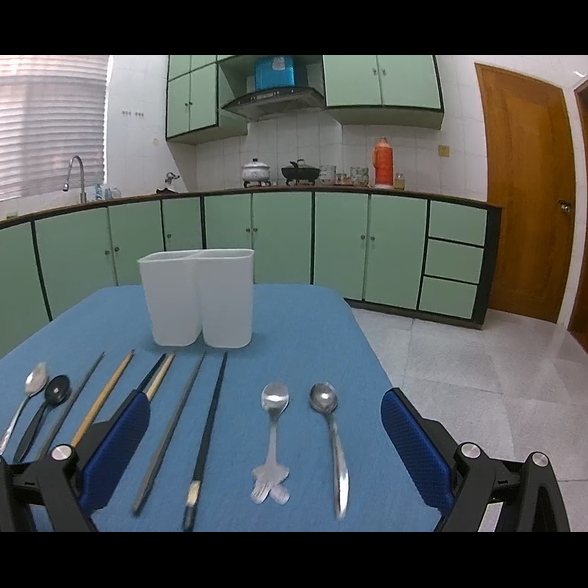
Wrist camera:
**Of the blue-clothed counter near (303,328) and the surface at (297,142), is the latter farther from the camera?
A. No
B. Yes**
B

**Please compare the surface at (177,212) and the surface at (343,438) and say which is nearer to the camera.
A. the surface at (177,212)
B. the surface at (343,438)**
B

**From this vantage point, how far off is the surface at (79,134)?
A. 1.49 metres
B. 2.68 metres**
A

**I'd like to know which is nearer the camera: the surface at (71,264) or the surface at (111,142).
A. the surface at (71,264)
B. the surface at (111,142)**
A

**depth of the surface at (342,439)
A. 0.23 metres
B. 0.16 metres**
A

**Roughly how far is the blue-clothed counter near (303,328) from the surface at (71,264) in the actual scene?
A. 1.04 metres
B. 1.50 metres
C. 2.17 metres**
B

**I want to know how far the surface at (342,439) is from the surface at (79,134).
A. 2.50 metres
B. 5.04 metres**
A

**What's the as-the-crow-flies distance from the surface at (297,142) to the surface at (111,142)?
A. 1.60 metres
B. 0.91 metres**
A

